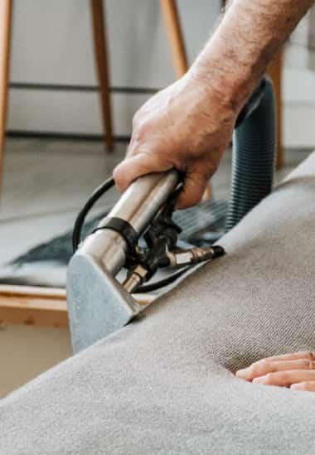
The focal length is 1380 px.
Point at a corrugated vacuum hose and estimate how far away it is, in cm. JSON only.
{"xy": [252, 154], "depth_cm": 152.9}
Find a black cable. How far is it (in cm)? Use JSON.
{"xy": [87, 209], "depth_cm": 126.5}
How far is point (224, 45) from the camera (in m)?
1.267
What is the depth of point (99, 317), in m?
1.128
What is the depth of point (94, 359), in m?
1.020
